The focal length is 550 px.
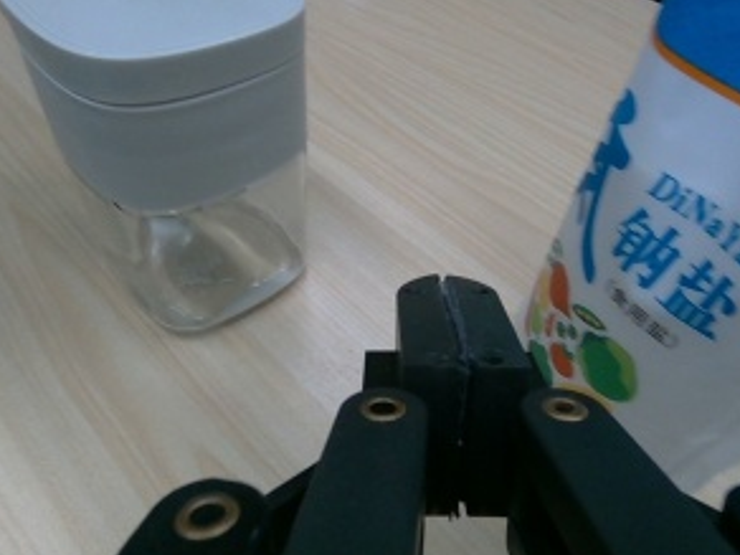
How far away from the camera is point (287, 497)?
0.225 ft

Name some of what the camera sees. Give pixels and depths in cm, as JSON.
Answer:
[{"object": "container", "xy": [171, 133], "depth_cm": 14.9}]

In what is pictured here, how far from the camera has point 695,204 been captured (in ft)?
0.339

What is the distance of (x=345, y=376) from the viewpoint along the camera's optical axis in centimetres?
21.3

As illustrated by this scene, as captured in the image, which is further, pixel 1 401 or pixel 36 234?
pixel 36 234

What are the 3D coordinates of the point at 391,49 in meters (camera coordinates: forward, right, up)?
(0.383, 0.015, 0.158)

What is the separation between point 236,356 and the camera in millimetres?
215

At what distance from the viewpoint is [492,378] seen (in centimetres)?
7.5

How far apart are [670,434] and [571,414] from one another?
8.1cm

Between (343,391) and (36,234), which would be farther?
(36,234)

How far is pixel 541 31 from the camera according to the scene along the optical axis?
0.428 meters

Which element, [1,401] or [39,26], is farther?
[1,401]

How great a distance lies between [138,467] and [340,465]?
0.493 ft

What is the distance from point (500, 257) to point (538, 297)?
0.097 meters

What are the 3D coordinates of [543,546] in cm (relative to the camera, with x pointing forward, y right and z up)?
(6.6, 2.1, -3.3)

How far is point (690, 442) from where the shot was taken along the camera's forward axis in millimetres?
132

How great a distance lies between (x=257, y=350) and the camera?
0.714ft

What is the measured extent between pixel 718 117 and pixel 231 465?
6.68 inches
